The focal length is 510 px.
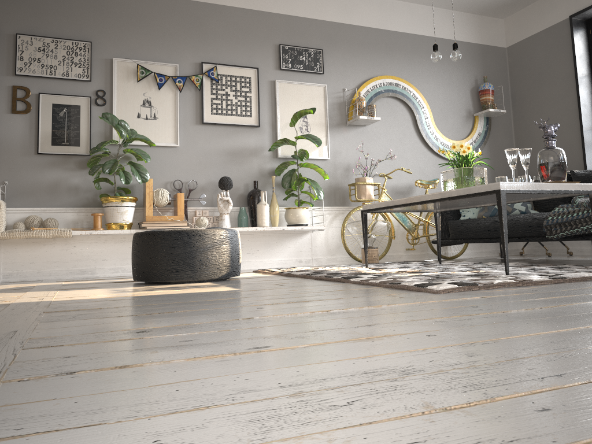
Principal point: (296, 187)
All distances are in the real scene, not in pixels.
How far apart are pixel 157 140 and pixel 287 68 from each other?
1536 millimetres

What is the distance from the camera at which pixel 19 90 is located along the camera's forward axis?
4.31 metres

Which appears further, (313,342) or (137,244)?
(137,244)

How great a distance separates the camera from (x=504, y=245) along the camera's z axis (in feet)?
8.66

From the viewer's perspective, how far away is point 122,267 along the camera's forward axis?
4.44 metres

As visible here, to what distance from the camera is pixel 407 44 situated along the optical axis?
5930 millimetres

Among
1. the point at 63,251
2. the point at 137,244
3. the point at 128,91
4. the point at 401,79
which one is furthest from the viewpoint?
the point at 401,79

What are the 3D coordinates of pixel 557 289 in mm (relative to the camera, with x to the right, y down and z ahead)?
(1056, 415, 2064)

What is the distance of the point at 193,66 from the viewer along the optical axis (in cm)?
492

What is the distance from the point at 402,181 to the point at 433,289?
143 inches

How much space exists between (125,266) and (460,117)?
4.12 meters

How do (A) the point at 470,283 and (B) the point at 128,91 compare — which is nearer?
(A) the point at 470,283

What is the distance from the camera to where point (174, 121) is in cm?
476

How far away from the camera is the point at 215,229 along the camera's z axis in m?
3.29

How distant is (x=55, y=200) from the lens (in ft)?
14.2

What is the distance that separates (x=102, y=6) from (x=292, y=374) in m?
4.62

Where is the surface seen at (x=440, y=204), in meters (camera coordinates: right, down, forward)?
(0.98, 0.12, 3.49)

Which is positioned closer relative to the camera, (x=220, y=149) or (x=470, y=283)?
(x=470, y=283)

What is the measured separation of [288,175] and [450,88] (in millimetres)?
2505

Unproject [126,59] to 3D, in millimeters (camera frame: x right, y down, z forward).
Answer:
(-1538, -1162, 4651)

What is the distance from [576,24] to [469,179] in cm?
345

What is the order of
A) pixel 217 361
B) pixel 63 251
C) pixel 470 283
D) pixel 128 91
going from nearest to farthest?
pixel 217 361 → pixel 470 283 → pixel 63 251 → pixel 128 91

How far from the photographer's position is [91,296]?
8.15ft
